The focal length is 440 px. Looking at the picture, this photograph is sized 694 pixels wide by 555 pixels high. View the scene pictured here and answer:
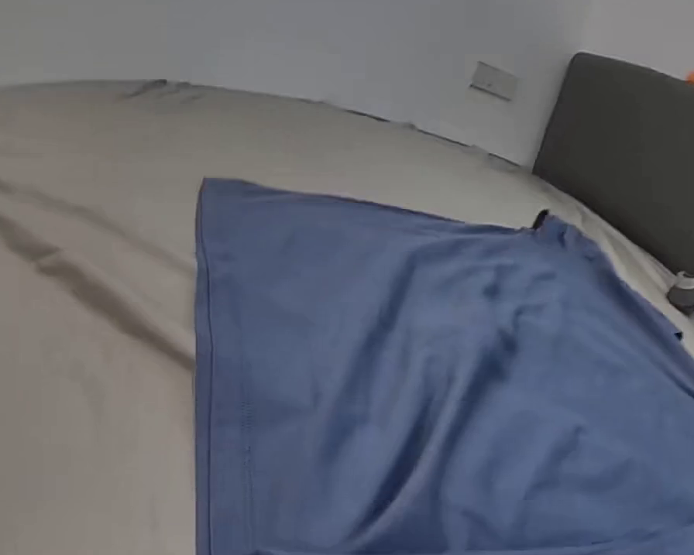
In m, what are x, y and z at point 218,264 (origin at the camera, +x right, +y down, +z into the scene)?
(-0.100, -0.013, 0.341)

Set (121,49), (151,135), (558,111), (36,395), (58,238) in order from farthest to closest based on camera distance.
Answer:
(558,111) > (121,49) > (151,135) > (58,238) > (36,395)

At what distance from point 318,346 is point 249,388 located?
0.063 meters

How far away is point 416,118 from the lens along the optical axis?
4.827 ft

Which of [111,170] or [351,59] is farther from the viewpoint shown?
[351,59]

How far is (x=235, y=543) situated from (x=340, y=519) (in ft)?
0.171

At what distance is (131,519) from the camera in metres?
0.152

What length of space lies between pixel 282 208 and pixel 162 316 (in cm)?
22.3

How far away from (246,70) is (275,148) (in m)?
0.742

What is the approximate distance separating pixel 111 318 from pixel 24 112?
81.9 cm

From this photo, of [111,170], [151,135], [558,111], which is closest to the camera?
[111,170]

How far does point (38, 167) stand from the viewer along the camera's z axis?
0.465 meters

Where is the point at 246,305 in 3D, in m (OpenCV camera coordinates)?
(-0.070, 0.019, 0.304)

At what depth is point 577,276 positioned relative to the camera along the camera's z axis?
1.774 ft

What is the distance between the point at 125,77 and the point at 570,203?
135.2 centimetres

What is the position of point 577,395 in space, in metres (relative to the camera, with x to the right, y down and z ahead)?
(0.191, 0.083, 0.326)

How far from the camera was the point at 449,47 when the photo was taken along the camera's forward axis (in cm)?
136.1

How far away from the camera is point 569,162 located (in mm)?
1389

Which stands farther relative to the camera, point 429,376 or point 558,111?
point 558,111

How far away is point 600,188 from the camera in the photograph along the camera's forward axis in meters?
1.246

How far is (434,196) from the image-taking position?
0.706 m

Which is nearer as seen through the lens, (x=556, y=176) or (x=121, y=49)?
(x=121, y=49)

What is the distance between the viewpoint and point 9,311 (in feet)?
0.763
